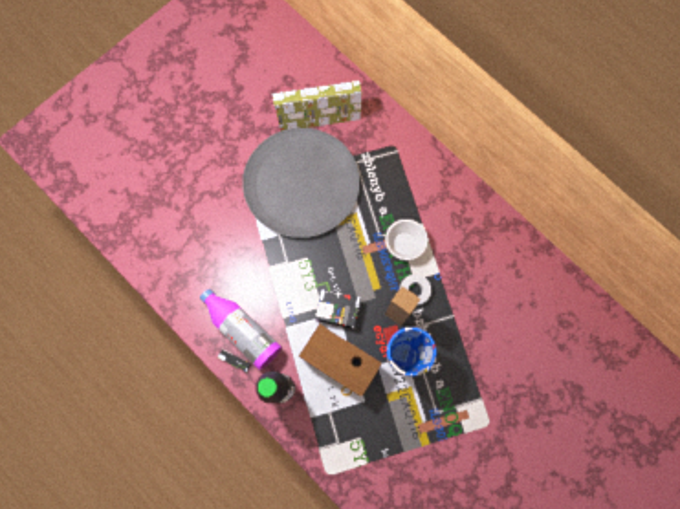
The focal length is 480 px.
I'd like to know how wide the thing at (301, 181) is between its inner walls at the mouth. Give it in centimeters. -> 25 centimetres
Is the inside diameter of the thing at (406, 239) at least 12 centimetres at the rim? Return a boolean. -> false
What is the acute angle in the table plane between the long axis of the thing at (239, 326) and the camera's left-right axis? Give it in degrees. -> 44°
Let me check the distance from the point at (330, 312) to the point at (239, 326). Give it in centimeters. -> 19 centimetres
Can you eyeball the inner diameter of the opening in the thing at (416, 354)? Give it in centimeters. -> 8 centimetres
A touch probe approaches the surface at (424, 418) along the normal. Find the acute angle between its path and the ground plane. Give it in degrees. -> 90°
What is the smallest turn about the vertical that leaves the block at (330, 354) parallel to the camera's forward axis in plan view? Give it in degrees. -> 55°
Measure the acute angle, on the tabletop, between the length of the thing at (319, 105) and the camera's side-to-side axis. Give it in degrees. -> 10°
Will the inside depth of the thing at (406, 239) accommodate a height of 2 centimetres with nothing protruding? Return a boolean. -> true
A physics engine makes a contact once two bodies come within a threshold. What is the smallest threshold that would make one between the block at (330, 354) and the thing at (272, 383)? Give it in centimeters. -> 4 centimetres
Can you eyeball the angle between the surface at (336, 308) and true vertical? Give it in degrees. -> 90°
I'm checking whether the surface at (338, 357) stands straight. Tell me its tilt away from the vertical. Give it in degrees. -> 90°
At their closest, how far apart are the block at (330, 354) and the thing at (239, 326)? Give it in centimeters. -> 4 centimetres
